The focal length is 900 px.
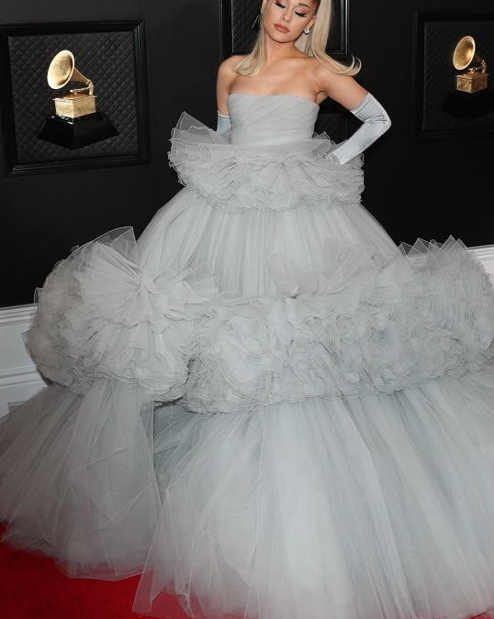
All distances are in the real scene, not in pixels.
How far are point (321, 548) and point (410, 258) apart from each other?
38.2 inches

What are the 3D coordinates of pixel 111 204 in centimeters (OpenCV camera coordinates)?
(-55, -43, 369)

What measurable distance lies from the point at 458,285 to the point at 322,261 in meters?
0.44

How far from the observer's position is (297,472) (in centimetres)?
261

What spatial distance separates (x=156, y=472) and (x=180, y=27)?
5.75 ft

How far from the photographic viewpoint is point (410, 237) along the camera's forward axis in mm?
4222

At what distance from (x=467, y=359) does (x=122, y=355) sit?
110 cm

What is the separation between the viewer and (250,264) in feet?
9.62

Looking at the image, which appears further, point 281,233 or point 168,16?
point 168,16

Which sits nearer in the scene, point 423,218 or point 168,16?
point 168,16

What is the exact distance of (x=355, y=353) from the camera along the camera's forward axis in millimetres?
2708

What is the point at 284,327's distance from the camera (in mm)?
2669

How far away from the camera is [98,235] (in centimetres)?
371

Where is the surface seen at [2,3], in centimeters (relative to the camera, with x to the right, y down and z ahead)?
(-90, -113, 333)

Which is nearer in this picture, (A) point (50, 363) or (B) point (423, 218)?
(A) point (50, 363)

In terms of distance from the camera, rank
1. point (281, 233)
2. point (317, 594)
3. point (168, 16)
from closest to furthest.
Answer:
point (317, 594) < point (281, 233) < point (168, 16)

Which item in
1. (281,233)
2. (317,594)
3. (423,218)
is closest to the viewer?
(317,594)

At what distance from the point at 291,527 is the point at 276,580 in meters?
0.15

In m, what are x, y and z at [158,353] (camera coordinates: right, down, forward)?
(-0.26, 0.13, 2.68)

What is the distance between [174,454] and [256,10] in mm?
1817

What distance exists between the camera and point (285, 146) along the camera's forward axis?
308cm

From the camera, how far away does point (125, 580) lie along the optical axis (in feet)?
9.21

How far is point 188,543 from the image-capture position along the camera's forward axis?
8.55 ft
